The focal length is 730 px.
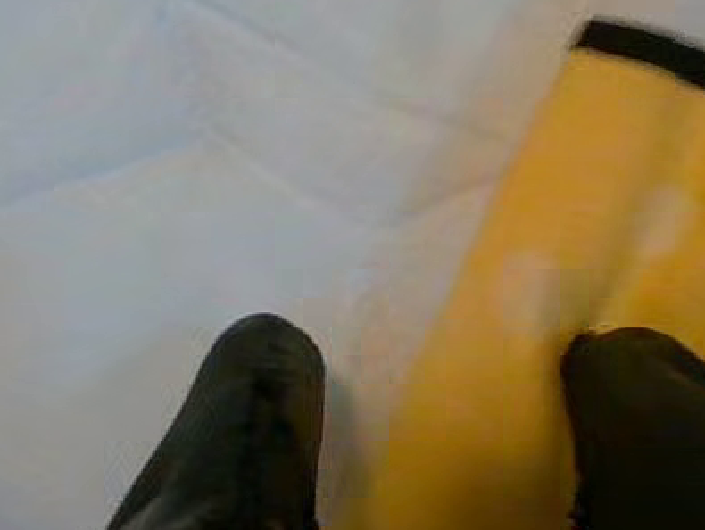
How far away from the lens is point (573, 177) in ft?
0.356

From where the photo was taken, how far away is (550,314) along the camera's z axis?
10.3 cm

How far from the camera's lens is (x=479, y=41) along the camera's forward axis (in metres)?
0.139

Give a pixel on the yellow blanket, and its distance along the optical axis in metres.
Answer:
(659, 229), 0.104 metres

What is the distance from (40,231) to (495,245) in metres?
0.083

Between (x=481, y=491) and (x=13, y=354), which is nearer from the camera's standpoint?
(x=481, y=491)

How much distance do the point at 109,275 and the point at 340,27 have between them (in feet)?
0.212

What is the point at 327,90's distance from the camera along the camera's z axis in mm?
140

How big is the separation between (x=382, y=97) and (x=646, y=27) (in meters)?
0.047

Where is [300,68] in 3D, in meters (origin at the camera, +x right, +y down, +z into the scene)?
(-0.010, -0.038, 0.142)

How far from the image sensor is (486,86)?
134 mm

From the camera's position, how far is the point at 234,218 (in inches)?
5.22

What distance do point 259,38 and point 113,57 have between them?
0.096 feet

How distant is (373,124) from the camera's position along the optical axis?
0.136 m

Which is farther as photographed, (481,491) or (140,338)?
(140,338)

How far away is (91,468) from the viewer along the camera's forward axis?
0.124 m

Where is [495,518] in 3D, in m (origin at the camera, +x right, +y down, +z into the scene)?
(0.020, 0.035, 0.097)
